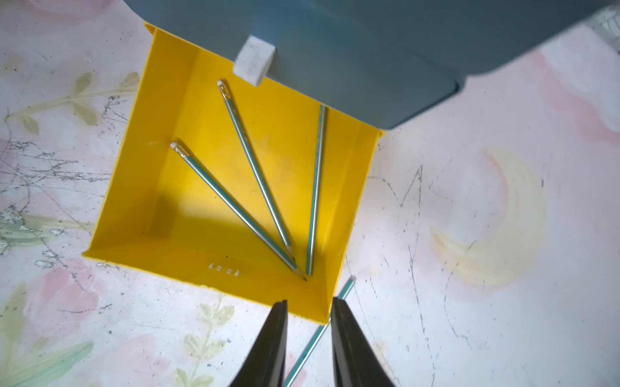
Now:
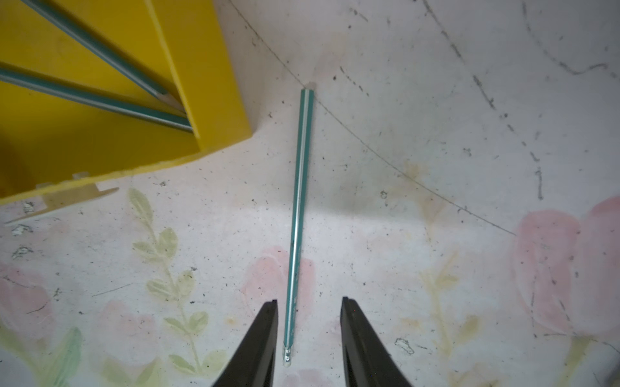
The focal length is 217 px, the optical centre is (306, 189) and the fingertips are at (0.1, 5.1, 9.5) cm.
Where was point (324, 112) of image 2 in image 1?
[354, 293]
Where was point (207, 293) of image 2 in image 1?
[224, 363]
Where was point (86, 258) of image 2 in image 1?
[156, 295]
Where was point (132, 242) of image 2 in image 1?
[200, 302]
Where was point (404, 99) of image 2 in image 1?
[390, 307]
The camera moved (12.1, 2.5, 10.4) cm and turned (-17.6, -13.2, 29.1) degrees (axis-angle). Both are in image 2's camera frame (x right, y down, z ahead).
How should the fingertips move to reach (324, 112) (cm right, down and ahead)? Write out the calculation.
Same point in image 1: (354, 293)
Lens distortion: small
Corrected for the turn = (354, 293) rotated by (17.6, 13.2, -29.1) degrees = (433, 179)
Parallax in x = 433 - 324 = 109 px
Pixels from centre = 433 - 306 = 127 px
Depth = (focal length * move right - pixels from centre * move ahead) / parallax = (217 * 12.1 - 127 * 10.4) / 109 = (2625.7 - 1320.8) / 109 = 1304.9 / 109 = 12.0 cm
Right of the camera ~ 1.0 cm
Down from the camera ~ -4.0 cm
From the fingertips = (right, down, depth) - fingertips = (1.0, -4.0, 12.0) - (0.1, 5.1, 9.5) = (0.9, -9.1, 2.5) cm
Is that point where the fingertips would close? no
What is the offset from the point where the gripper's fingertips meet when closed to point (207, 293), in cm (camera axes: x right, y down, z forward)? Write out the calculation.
Same point in image 1: (224, 363)
Lens distortion: small
Corrected for the turn = (224, 363) rotated by (17.6, 13.2, -29.1) degrees = (346, 276)
Parallax in x = 346 - 207 = 139 px
Pixels from centre = 346 - 306 = 40 px
Depth = (focal length * move right - pixels from centre * move ahead) / parallax = (217 * 12.1 - 40 * 10.4) / 139 = (2625.7 - 416) / 139 = 2209.7 / 139 = 15.9 cm
Right of the camera ~ -7.3 cm
Down from the camera ~ 7.2 cm
From the fingertips = (right, down, depth) - fingertips = (-7.3, 7.2, 15.9) - (0.1, 5.1, 9.5) = (-7.4, 2.1, 6.4) cm
Is that point where the fingertips would close? no
